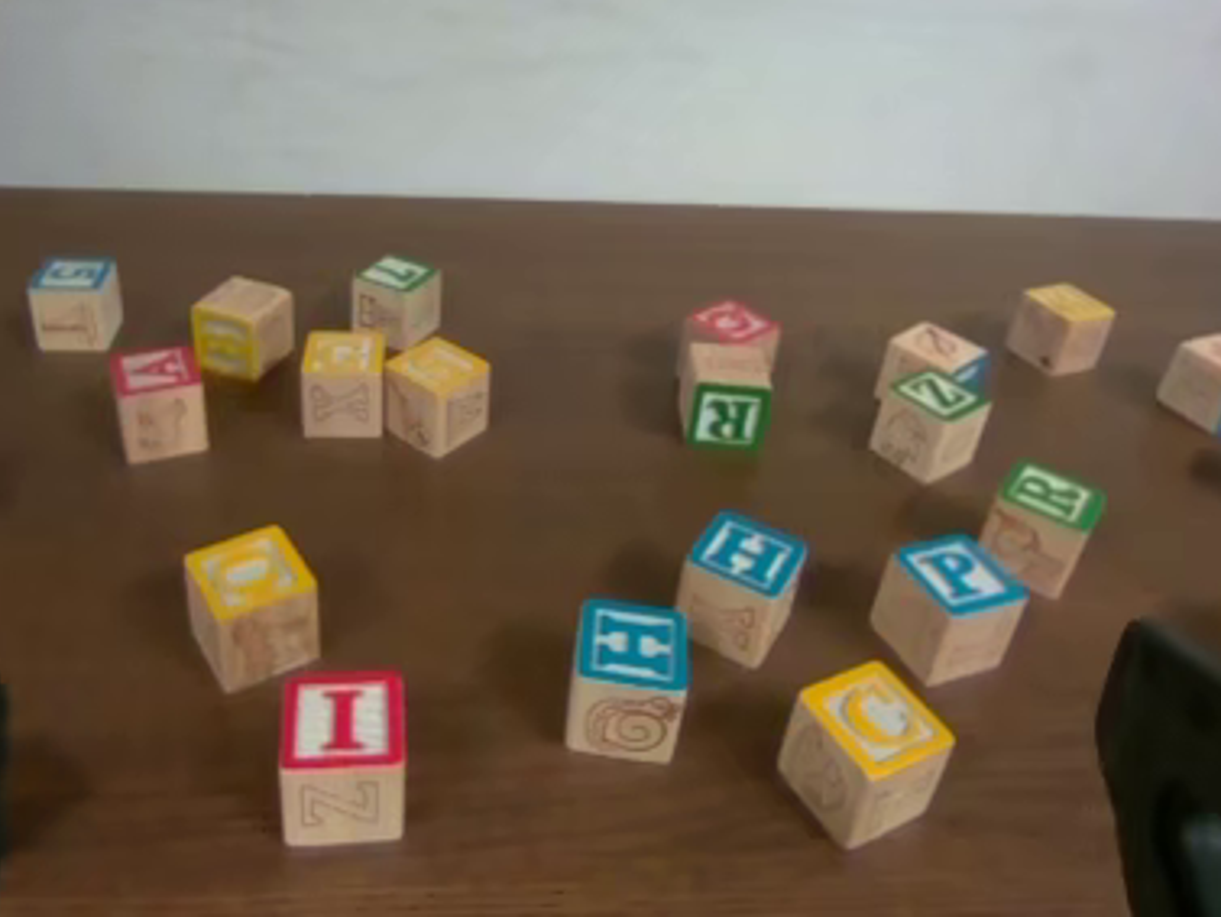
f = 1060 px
Prompt: To pick up the cube @ x=866, y=737, how wide is it across?
[a] 41 mm
[b] 70 mm
Response: a

Prompt: Depth to the cube @ x=866, y=737, please.
[a] 150 mm
[b] 271 mm
Response: b

